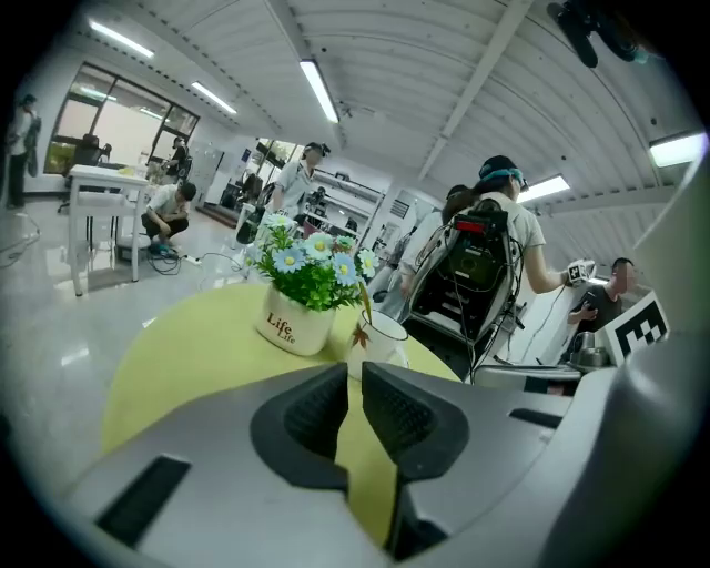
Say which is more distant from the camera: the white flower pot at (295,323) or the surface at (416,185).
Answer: That would be the surface at (416,185).
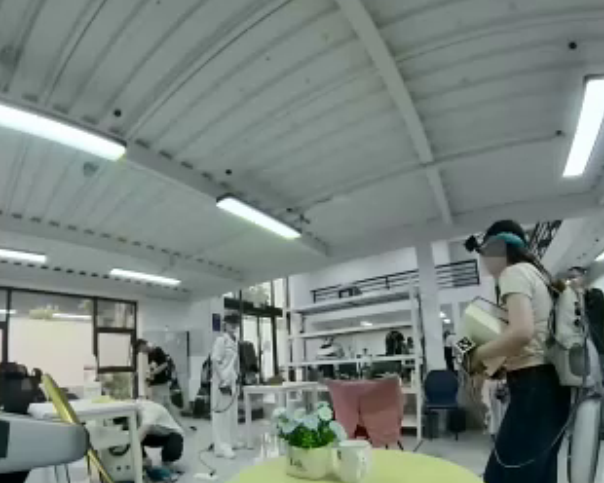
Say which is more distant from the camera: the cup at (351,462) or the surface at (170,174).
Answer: That would be the surface at (170,174).
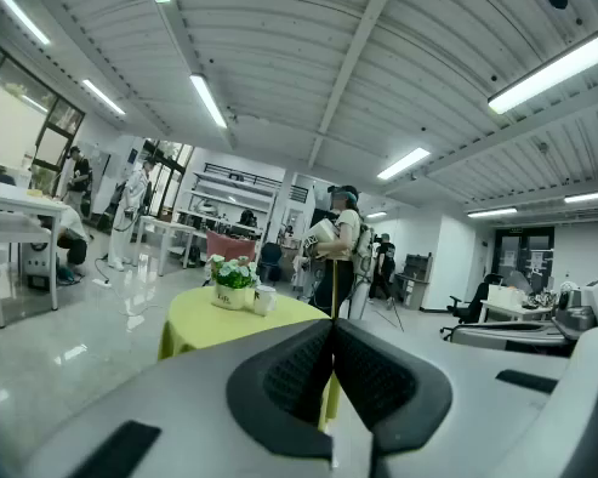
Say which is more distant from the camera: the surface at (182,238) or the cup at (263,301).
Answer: That would be the surface at (182,238).
